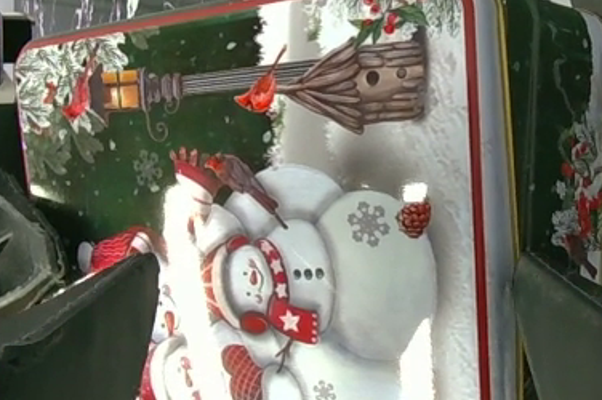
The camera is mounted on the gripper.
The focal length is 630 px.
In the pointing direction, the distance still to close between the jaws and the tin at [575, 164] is 24 mm.
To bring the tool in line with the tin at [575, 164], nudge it right.
